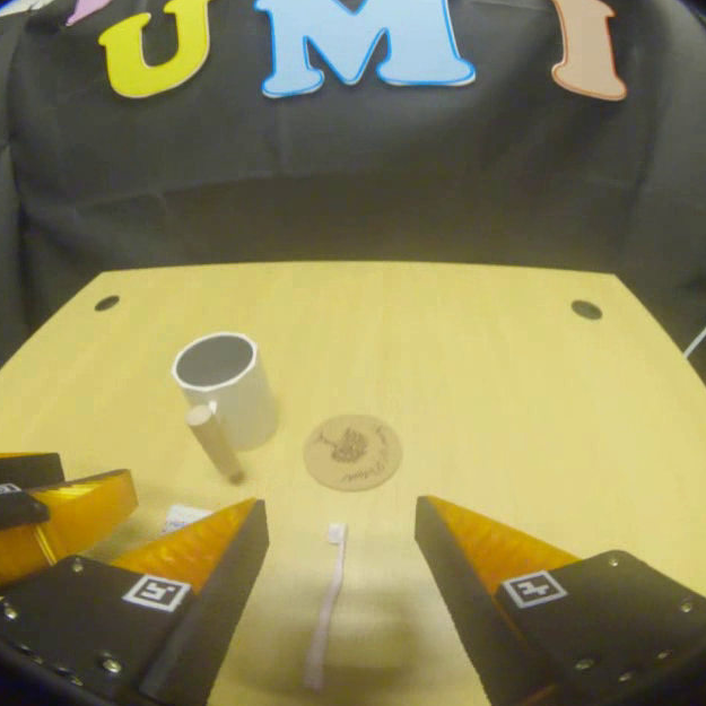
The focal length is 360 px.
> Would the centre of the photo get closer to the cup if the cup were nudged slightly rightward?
Yes.
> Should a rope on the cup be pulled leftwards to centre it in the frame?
No.
